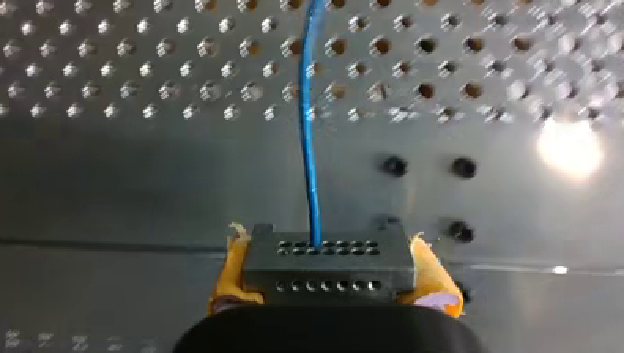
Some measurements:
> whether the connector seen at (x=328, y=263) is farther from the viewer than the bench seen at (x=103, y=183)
no
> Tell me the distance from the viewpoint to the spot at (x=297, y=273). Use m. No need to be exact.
Its depth is about 0.11 m.
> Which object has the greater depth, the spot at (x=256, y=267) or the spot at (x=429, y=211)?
The spot at (x=429, y=211) is the more distant one.
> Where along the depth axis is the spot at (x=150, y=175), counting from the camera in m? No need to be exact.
That's 0.24 m.
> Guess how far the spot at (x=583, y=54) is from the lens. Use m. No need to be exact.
Estimated at 0.20 m.
